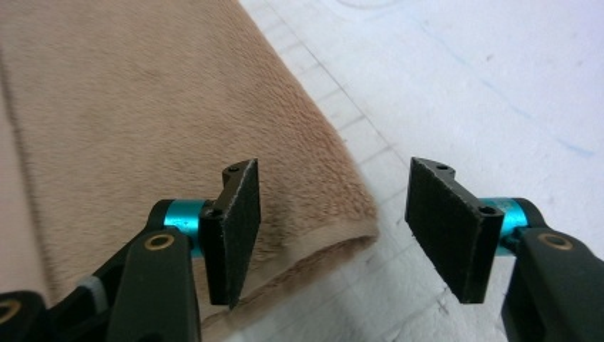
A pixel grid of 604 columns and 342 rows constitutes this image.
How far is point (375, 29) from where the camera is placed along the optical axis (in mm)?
166

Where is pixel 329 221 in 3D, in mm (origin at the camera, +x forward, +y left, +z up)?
(99, -9, -16)

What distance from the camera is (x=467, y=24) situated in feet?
0.53

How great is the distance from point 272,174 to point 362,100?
0.06m

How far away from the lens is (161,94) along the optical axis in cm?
16.1

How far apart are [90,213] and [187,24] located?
0.11 m

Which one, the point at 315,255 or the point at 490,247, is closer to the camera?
the point at 490,247

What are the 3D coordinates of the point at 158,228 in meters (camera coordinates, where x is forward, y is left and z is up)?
(0.074, 0.034, -0.014)

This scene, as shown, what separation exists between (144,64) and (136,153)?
0.06 meters

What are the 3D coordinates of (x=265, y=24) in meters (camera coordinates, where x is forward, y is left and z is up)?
(0.178, 0.021, 0.084)

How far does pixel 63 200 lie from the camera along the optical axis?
132 millimetres

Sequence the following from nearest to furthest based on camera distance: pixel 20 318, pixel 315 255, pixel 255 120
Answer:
1. pixel 20 318
2. pixel 315 255
3. pixel 255 120

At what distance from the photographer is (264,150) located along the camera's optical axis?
5.15 inches

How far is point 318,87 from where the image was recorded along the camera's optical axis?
15.6cm

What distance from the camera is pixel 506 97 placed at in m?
0.14

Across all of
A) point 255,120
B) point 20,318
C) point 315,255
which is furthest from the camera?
point 255,120

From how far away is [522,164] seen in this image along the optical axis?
12.8 centimetres

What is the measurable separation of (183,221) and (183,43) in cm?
13.2

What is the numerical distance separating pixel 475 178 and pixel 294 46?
112 millimetres

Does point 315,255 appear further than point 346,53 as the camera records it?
No

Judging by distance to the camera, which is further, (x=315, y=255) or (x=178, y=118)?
(x=178, y=118)

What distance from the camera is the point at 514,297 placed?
0.06m

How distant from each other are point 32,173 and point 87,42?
0.09 metres
